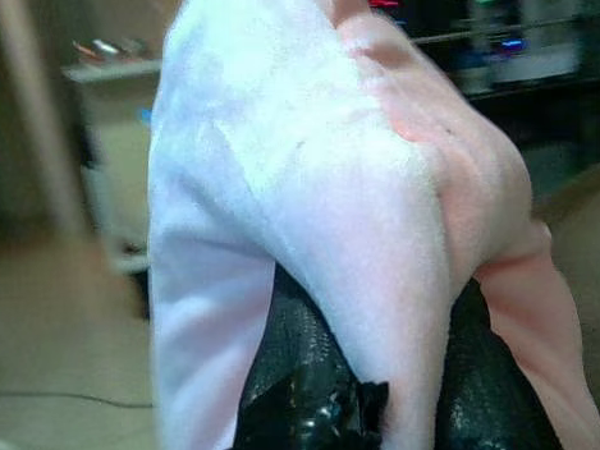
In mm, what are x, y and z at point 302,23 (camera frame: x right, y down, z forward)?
(1, -47, 120)

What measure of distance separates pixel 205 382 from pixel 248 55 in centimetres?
7.3

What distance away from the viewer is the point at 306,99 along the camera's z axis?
0.307ft

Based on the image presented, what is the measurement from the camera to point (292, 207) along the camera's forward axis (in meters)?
0.067

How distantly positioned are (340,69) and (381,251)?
0.183 ft

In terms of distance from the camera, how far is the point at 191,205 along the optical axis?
0.107 m

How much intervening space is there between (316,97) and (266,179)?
0.94 inches

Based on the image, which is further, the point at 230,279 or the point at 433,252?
the point at 230,279

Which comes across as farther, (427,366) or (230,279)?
(230,279)

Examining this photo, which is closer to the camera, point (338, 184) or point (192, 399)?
point (338, 184)

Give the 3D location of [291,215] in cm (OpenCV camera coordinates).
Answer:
(-0.1, -0.1, 6.7)

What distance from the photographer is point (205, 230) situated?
105 mm

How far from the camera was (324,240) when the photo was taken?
63 mm

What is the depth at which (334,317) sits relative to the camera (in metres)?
0.061

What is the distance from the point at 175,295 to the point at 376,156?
0.239 ft

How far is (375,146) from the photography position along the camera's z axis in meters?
0.068

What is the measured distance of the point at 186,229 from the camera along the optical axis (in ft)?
0.361

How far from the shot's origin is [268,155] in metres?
0.083

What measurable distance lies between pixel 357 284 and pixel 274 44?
0.072 metres

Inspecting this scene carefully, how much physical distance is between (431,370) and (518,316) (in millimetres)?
69

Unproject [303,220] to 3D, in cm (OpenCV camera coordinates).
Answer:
(0.1, -0.1, 6.5)
